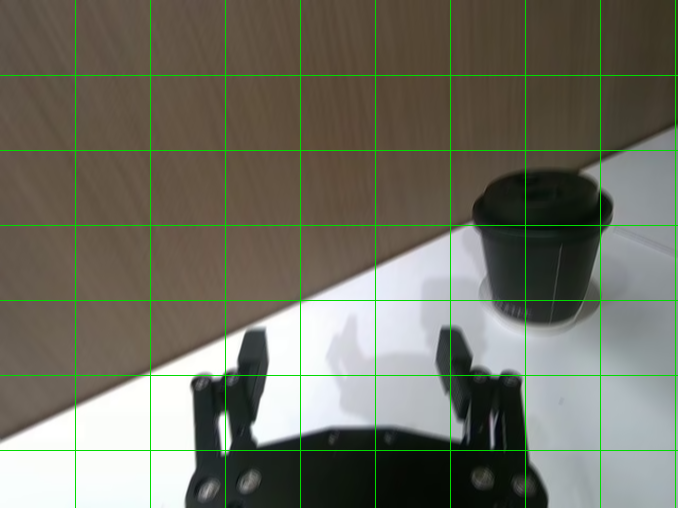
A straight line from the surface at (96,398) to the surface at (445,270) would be 33.3 cm long.
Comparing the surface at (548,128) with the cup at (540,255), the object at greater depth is the surface at (548,128).
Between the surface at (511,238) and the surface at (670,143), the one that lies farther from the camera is the surface at (670,143).
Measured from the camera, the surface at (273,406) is 30.5 cm away.
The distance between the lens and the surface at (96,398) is 35.0 cm.
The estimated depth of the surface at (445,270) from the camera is 41.0 cm.
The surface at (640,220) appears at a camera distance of 41.5 cm.
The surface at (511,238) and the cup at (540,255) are 2.2 cm apart.
